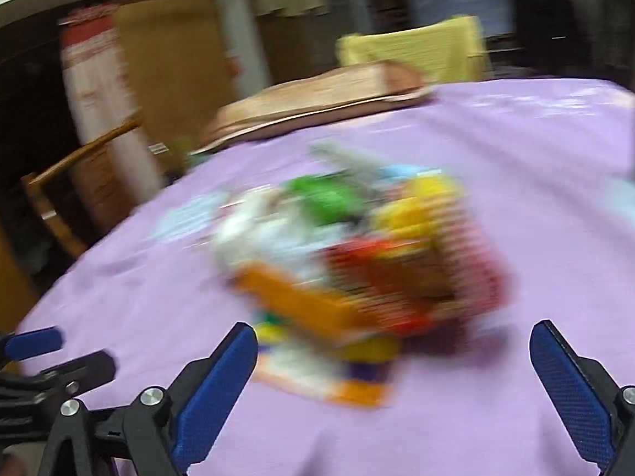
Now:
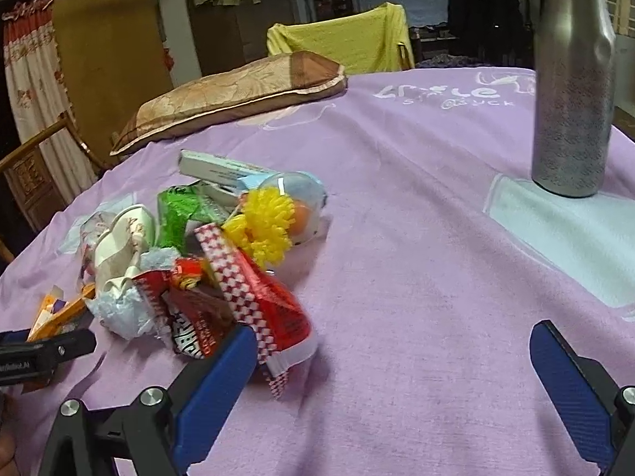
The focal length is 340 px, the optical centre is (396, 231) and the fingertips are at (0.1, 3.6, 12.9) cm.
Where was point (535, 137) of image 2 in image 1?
out of view
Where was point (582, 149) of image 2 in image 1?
out of view
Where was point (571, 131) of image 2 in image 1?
out of view
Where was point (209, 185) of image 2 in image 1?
[354, 175]
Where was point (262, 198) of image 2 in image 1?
[425, 185]
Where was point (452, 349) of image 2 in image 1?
[607, 319]
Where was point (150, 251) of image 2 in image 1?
[296, 232]
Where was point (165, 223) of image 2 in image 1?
[299, 208]
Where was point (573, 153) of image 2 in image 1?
out of view
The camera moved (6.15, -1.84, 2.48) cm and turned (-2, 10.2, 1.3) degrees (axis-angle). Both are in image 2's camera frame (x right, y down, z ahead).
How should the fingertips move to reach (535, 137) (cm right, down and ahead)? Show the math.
In image 1: out of view, so can't triangulate
Estimated depth ≈ 26.0 cm
Right of the camera ≈ 11.6 cm
Down from the camera ≈ -7.9 cm
From the fingertips = (right, down, depth) − fingertips = (11.6, -7.9, 26.0) − (0.1, 3.6, 12.9) = (11.5, -11.5, 13.1) cm
Is that point where the fingertips would close? no
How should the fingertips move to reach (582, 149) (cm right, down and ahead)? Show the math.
In image 1: out of view, so can't triangulate
Estimated depth ≈ 23.0 cm
Right of the camera ≈ 14.4 cm
Down from the camera ≈ -6.4 cm
From the fingertips = (right, down, depth) − fingertips = (14.4, -6.4, 23.0) − (0.1, 3.6, 12.9) = (14.3, -10.0, 10.1) cm
Is that point where the fingertips would close? no
